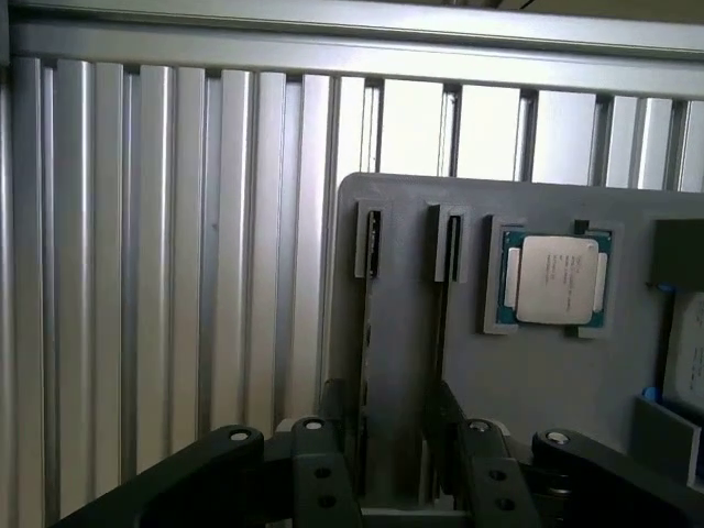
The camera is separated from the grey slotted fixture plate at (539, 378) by 22.2 centimetres.
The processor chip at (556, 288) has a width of 3.8 centimetres.
